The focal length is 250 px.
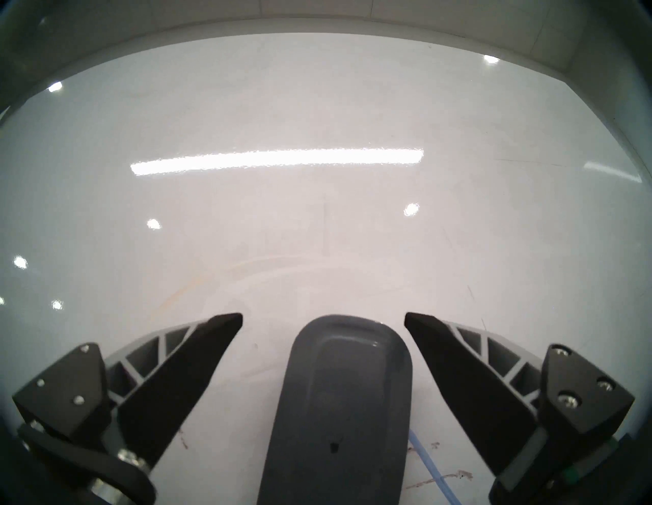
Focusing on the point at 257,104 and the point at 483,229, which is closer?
the point at 483,229

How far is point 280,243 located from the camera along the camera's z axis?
16.7 cm

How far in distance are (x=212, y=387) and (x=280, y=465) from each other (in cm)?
5.8

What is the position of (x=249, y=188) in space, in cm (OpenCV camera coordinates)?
(-5.8, -4.8, 18.9)

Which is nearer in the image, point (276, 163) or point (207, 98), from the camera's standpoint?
point (276, 163)

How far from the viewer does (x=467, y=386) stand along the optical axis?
0.226 feet

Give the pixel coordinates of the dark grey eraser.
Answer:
(339, 406)

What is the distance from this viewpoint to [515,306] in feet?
0.504

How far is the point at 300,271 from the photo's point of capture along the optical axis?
0.519 ft

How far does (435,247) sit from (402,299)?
49mm

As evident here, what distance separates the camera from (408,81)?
289mm

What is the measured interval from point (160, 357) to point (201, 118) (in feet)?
0.797

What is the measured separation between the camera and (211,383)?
12.4 centimetres

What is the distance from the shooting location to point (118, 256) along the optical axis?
6.10 inches

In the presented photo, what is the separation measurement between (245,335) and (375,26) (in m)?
1.497

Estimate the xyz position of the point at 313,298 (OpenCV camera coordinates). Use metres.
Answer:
(-0.006, 0.029, 0.150)

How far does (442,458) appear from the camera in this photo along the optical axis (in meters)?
0.111

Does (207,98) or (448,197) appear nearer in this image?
(448,197)
